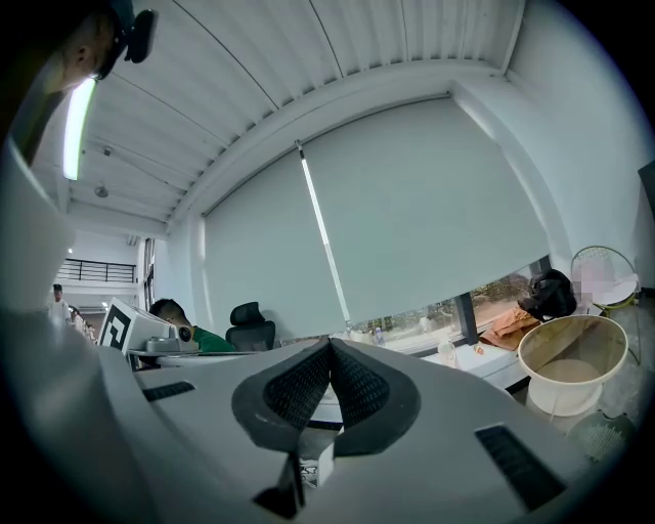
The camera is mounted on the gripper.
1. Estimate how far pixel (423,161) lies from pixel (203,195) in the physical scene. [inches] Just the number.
101.8
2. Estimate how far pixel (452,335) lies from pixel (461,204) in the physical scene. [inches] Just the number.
39.4
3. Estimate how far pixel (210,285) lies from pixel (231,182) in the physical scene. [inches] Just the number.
52.7
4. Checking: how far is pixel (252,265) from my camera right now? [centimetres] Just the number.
143.8
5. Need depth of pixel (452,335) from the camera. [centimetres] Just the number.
97.3
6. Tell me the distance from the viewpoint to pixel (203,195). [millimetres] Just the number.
1671
